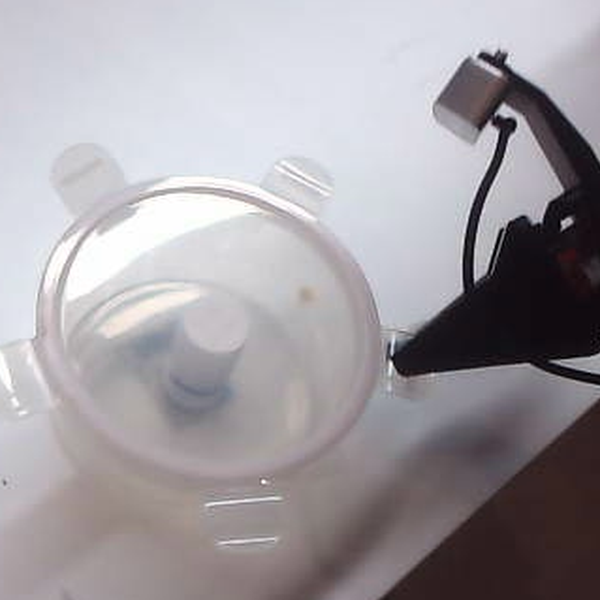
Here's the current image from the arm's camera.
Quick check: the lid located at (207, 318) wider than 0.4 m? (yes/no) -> No
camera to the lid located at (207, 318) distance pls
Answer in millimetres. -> 400 mm
